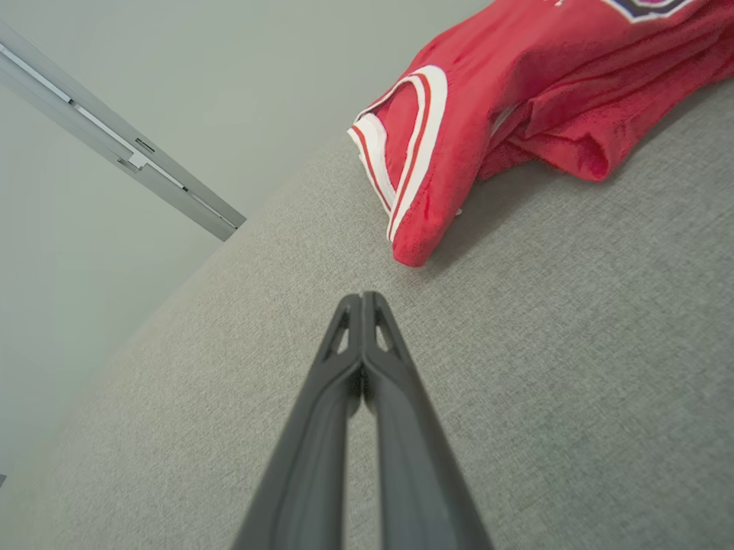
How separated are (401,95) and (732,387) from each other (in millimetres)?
227

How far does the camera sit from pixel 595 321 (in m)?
0.154

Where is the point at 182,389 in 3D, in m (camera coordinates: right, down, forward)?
(-0.150, 0.094, 0.301)

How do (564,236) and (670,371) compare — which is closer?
(670,371)

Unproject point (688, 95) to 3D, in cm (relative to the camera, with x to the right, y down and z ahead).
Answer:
(15.3, -8.6, 18.1)

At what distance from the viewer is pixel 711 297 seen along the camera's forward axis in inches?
5.40

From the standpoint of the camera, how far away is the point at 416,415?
0.217 feet

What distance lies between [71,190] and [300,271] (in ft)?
2.109

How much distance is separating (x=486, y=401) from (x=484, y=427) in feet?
0.035

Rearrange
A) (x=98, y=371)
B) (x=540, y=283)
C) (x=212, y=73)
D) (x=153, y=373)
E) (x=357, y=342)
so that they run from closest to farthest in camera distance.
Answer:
(x=357, y=342) < (x=540, y=283) < (x=153, y=373) < (x=98, y=371) < (x=212, y=73)

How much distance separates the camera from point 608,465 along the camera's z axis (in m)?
0.132

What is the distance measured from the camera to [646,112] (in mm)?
170

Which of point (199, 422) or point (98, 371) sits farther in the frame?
point (98, 371)

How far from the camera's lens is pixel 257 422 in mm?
229

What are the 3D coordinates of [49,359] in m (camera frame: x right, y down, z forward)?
(-0.744, 0.199, 0.836)

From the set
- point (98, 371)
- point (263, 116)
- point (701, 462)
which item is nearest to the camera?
point (701, 462)

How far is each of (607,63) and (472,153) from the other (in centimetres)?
6.7

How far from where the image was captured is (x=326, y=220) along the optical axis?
0.315m

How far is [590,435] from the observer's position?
0.454ft

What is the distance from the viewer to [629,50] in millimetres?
161

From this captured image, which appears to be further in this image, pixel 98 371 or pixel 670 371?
pixel 98 371

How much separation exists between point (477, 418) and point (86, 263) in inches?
33.96

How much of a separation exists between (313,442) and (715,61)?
228 mm
